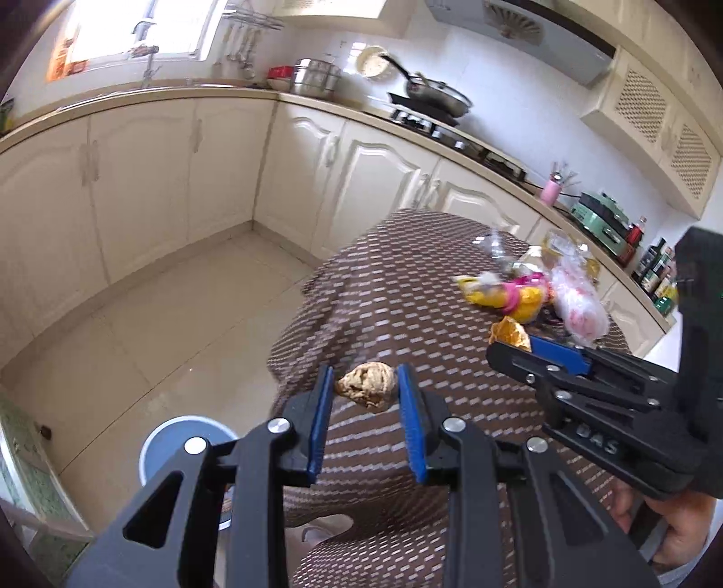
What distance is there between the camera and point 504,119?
1.066 metres

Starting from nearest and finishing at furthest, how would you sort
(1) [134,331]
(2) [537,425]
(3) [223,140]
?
(2) [537,425], (1) [134,331], (3) [223,140]

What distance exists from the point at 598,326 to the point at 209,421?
25.69 inches

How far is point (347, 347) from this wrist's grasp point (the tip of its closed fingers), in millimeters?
88

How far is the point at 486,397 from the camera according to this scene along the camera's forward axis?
6.49 inches

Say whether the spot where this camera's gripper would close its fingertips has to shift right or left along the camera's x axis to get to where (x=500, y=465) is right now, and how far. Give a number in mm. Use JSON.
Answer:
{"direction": "right", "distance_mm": 39}

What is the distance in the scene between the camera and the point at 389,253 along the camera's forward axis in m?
0.269

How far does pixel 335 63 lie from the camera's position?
1247 mm

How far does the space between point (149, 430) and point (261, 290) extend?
75.0cm

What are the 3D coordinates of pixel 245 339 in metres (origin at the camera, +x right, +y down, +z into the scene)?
(-0.434, 0.138, 0.945)

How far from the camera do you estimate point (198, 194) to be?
3.190 ft

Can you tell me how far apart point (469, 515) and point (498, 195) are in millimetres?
988

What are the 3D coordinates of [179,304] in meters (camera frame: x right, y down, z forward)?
(-0.738, 0.009, 0.935)

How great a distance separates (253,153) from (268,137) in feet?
0.347

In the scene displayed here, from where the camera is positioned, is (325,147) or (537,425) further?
(325,147)

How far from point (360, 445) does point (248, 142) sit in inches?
51.42

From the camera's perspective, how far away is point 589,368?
0.431ft

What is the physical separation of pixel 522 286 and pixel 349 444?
21.7cm

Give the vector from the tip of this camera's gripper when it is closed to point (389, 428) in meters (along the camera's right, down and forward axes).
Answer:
(0.016, 0.041, 0.025)

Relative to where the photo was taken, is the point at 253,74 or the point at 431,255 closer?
the point at 431,255

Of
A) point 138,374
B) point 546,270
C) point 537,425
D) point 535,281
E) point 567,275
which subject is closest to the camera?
point 537,425

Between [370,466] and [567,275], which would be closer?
[370,466]

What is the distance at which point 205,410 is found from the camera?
0.702 m

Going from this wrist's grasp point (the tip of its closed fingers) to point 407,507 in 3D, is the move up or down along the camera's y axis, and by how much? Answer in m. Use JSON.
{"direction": "down", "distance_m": 0.112}

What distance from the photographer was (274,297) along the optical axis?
1.147 m

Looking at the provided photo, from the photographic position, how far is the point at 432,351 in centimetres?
18.3

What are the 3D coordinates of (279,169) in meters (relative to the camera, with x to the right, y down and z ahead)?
(-0.406, -0.634, 1.186)
